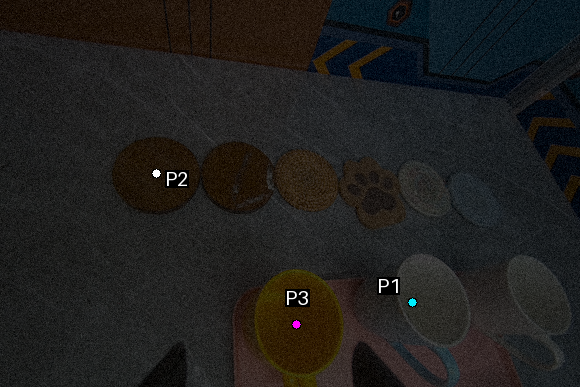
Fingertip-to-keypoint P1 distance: 27.8 cm.
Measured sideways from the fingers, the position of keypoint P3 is 3.4 cm right.
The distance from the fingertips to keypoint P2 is 30.4 cm.
